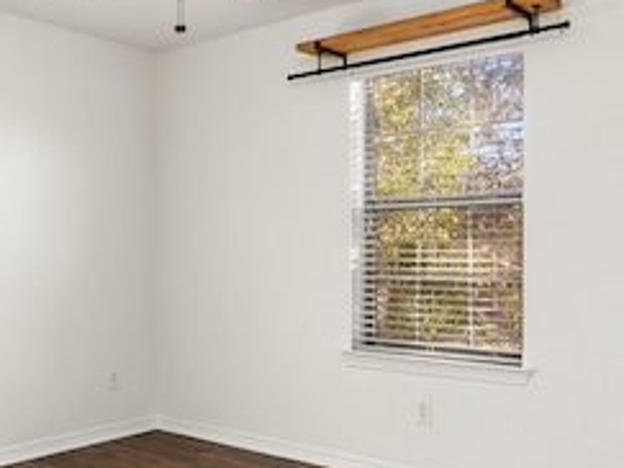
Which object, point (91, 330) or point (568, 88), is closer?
point (568, 88)

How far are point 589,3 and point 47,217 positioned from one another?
10.3 feet

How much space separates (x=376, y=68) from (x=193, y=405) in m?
2.49

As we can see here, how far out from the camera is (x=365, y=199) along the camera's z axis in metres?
4.54

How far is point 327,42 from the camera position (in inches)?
170

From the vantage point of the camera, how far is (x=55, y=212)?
4.72 m

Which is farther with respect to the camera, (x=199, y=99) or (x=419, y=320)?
(x=199, y=99)

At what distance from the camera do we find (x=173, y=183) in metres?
5.35

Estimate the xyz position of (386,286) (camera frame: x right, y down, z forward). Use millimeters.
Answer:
(389, 294, 4456)

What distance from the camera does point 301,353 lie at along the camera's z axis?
471 centimetres

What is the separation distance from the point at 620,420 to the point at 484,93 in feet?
5.48

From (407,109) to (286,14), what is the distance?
965 millimetres

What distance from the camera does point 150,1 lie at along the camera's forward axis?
4302 mm

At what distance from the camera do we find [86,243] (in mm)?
4925

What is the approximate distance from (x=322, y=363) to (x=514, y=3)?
7.15 feet

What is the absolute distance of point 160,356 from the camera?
5.39m

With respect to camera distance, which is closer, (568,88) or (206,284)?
(568,88)

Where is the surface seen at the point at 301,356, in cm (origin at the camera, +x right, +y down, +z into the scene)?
(-8, 73, 471)

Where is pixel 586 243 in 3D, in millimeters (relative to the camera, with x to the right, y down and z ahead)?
(1225, 43, 3803)

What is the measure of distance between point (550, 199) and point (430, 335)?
3.10 ft

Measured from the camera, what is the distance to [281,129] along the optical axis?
4.81 m
